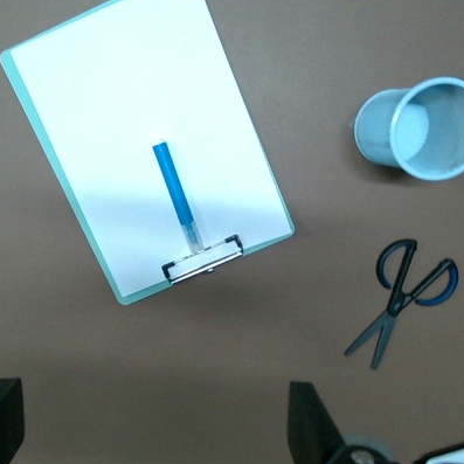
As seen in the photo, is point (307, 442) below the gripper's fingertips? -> Yes
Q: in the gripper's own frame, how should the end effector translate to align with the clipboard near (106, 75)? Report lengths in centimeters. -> Left: 7.5 cm, then up: 18.5 cm
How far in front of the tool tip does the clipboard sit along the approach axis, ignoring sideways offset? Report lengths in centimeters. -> 34.3 cm
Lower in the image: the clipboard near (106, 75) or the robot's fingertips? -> The robot's fingertips
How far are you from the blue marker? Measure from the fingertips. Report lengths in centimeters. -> 34.8 cm
